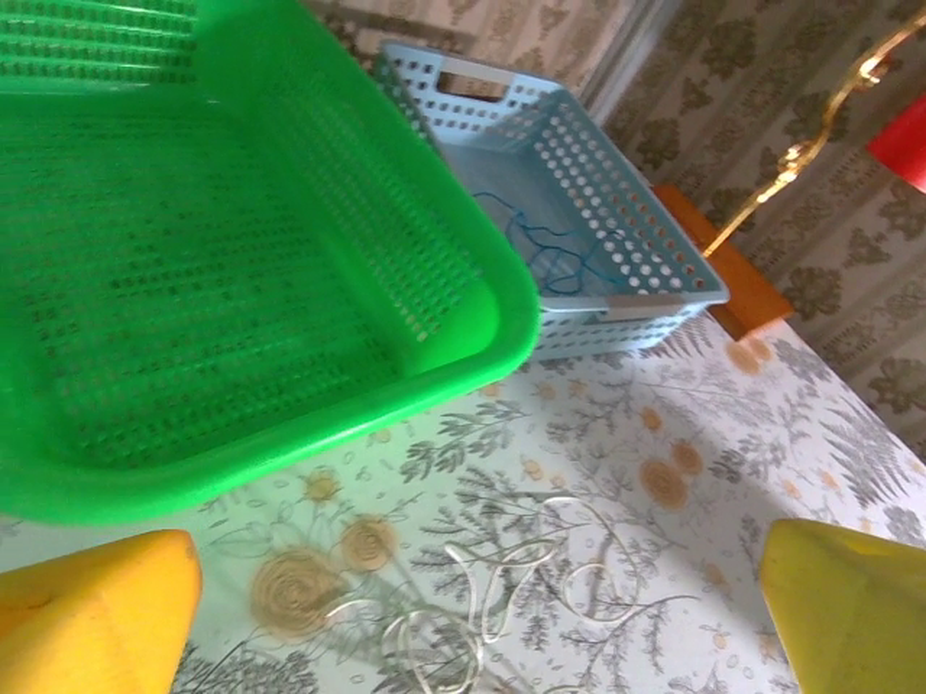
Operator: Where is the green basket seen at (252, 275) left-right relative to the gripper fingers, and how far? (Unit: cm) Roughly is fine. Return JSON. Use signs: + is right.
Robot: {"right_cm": -14}
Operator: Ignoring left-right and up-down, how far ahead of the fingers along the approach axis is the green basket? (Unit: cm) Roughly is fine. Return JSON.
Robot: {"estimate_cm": 27}
